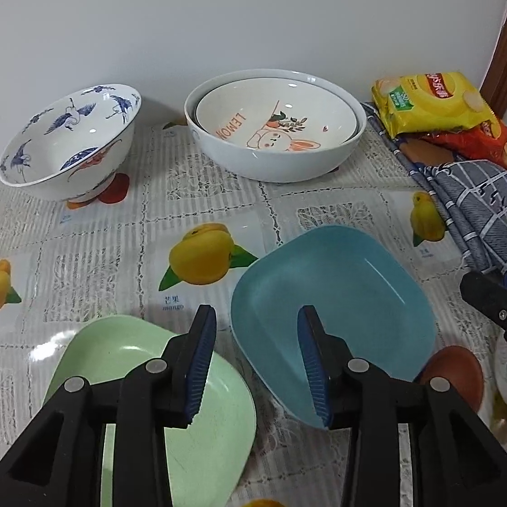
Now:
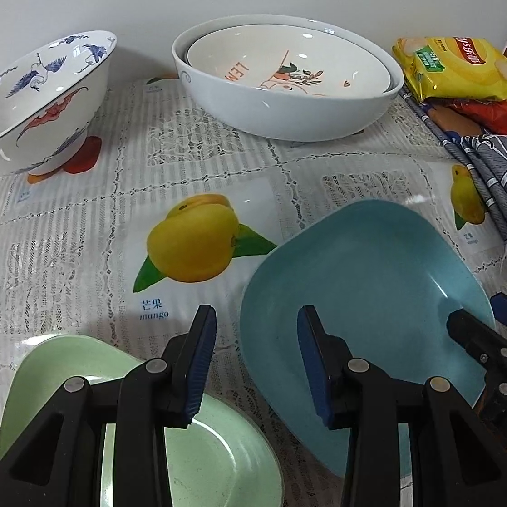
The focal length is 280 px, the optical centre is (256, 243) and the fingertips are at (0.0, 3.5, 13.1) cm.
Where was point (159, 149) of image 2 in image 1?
[176, 187]
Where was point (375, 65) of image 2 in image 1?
[347, 112]
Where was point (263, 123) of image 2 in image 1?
[254, 169]
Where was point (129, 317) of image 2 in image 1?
[155, 308]
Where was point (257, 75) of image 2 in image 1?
[252, 124]
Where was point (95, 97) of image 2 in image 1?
[126, 145]
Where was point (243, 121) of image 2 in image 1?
[239, 169]
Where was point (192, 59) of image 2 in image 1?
[200, 114]
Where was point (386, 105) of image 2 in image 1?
[350, 149]
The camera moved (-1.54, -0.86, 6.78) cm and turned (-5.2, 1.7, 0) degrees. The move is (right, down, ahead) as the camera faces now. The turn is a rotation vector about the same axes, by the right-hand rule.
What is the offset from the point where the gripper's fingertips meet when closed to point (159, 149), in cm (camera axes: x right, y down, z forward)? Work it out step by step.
Same point in image 1: (176, 187)
Lens distortion: too large to triangulate
Estimated depth ≈ 20.6 cm
Right of the camera ≈ -7.8 cm
Down from the camera ≈ -7.5 cm
Offset = (right, down, depth) - fingertips = (-7.8, -7.5, 20.6) - (0.0, 3.5, 13.1) = (-7.8, -11.0, 7.5) cm
Between the fingers? no
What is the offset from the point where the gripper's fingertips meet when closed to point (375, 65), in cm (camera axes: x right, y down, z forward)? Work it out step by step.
Same point in image 1: (347, 112)
Lens distortion: too large to triangulate
Estimated depth ≈ 20.7 cm
Right of the camera ≈ 11.2 cm
Down from the camera ≈ -16.7 cm
Offset = (right, down, depth) - fingertips = (11.2, -16.7, 20.7) - (0.0, 3.5, 13.1) = (11.2, -20.2, 7.6) cm
Between the fingers? no
